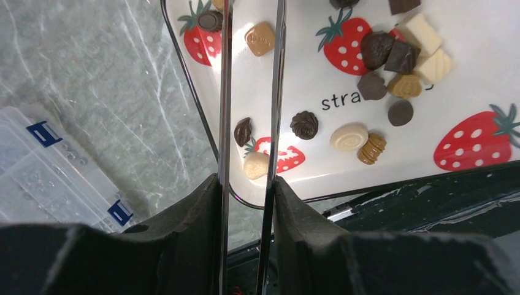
How much further along its pointing direction must the tool tip go to reach the level of the chocolate at x=304, y=124?
10.6 cm
Robot, how far forward along the gripper's pointing direction is the strawberry-printed tray at x=457, y=137 from your fingertips?
10.1 cm
Do I correct left or right to get aligned with the strawberry-printed tray at x=457, y=137?
right
Is my end effector aligned on the chocolate at x=304, y=124 inside 4.6 cm?
no
